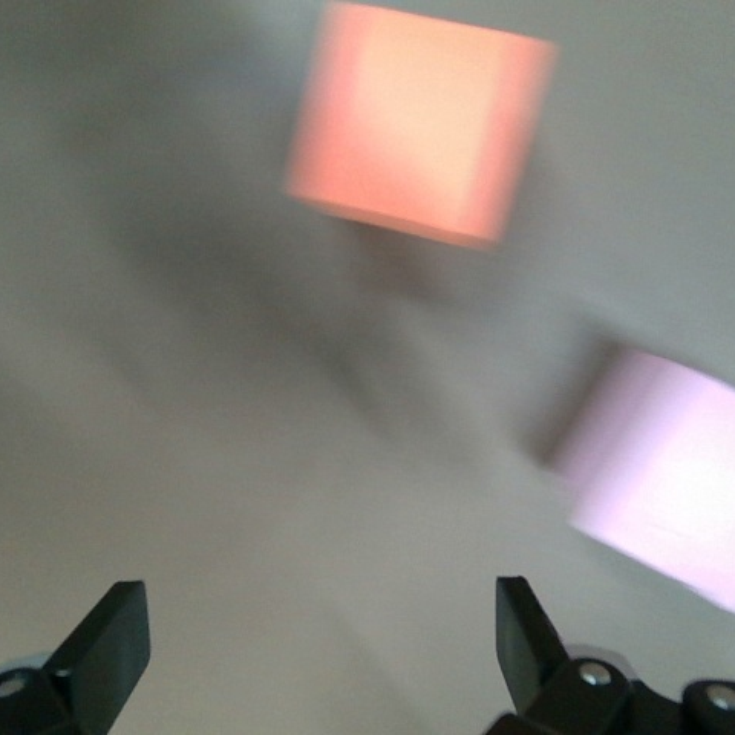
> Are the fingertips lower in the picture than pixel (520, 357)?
yes
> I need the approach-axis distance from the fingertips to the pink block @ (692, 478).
3.0 centimetres
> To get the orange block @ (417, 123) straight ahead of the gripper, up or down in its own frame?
up
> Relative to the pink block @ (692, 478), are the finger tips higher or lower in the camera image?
lower
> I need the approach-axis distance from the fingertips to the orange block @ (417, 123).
3.7 centimetres
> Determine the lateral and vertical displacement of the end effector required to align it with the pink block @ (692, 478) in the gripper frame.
right by 11.9 centimetres and up by 2.1 centimetres
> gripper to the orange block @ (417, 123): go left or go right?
right
